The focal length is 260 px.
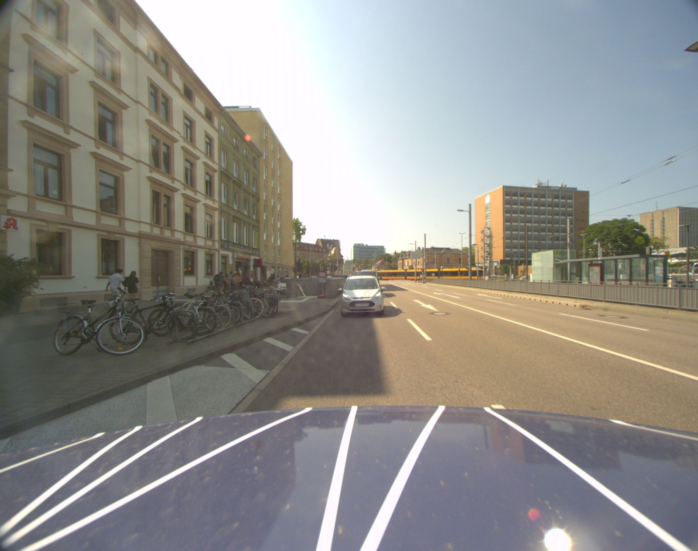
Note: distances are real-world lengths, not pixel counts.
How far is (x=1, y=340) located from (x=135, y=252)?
9620 millimetres

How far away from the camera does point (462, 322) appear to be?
8641mm

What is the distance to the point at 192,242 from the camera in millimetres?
20341

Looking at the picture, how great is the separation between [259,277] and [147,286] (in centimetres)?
1726

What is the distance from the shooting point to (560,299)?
1424 centimetres

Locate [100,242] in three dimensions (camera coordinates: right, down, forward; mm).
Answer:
(-12642, -1660, 13490)

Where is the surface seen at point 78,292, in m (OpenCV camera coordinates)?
(-12.58, 0.78, 12.33)

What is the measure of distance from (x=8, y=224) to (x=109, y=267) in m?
4.84

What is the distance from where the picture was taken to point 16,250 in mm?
10200

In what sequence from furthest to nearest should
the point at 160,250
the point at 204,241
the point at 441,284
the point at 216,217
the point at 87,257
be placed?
the point at 441,284 > the point at 216,217 > the point at 204,241 > the point at 160,250 > the point at 87,257

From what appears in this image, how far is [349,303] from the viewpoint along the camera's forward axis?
9.85 m

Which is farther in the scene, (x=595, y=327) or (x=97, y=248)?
(x=97, y=248)

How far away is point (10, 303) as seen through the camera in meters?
9.34

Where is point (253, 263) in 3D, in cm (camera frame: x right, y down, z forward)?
(-1147, -144, 3147)

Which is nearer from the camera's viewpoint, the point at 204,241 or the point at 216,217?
the point at 204,241

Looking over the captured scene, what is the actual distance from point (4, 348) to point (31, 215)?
7.55m

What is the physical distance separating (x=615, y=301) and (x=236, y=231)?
97.4 ft

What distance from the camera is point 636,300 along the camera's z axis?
33.6 feet

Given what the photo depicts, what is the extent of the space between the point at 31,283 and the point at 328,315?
10.9 m

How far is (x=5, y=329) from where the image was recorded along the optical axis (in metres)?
8.13

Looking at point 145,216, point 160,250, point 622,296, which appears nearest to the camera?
point 622,296

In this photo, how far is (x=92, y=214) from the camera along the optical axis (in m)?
13.0

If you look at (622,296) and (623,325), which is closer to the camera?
(623,325)
